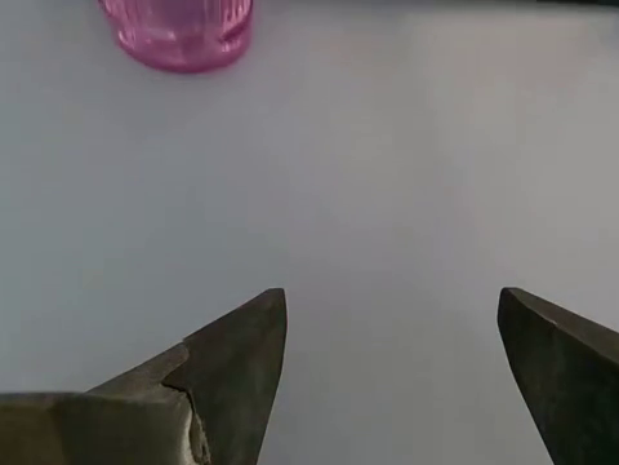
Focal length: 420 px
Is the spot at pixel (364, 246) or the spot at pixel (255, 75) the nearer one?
the spot at pixel (364, 246)
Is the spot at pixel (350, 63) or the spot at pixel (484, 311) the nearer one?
the spot at pixel (484, 311)
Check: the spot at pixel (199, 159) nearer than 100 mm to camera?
no
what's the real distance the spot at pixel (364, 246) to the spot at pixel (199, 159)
77 mm
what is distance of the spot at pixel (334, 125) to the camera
198 mm
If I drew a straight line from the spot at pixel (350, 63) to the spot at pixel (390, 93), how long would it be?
26 mm
